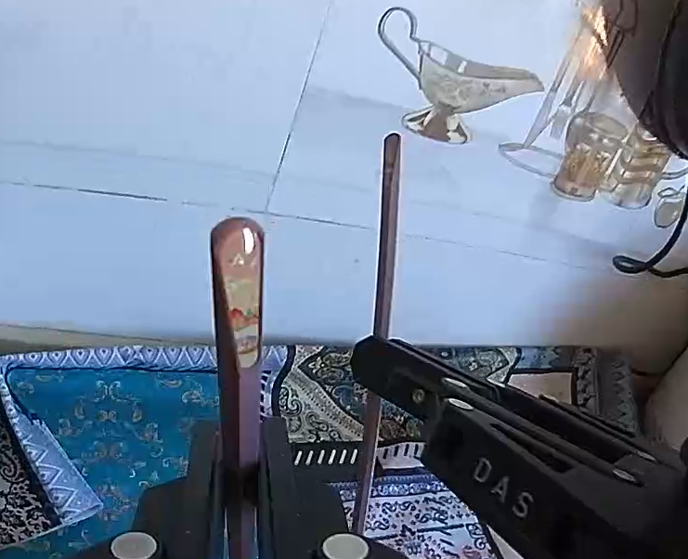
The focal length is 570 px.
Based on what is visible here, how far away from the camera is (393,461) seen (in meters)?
0.48

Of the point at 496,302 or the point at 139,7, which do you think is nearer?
the point at 139,7

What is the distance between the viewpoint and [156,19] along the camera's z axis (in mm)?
285

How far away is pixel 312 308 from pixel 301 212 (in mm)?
93

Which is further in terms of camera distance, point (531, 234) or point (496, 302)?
point (496, 302)

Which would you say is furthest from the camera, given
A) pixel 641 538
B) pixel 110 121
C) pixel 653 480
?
pixel 110 121

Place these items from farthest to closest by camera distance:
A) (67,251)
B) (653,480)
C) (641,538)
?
1. (67,251)
2. (653,480)
3. (641,538)

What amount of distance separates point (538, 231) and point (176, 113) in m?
0.31

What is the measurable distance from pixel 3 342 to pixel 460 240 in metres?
0.37

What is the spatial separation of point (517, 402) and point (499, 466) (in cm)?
7.1

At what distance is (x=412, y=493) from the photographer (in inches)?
18.11

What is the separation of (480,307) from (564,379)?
0.17 meters

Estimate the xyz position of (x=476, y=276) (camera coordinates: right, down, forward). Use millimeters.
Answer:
(115, -3, 482)

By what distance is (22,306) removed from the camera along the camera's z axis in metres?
0.38

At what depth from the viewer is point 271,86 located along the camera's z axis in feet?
1.09

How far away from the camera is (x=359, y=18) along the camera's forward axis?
12.51 inches

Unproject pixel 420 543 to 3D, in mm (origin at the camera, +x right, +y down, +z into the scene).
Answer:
(67, 208, 420)

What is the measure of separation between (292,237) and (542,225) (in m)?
0.21

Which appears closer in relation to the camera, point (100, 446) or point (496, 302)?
point (100, 446)

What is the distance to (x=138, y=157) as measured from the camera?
336 millimetres

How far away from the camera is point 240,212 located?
38.3 centimetres

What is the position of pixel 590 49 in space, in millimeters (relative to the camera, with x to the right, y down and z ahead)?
(186, -165, 368)

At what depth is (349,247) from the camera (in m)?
0.43
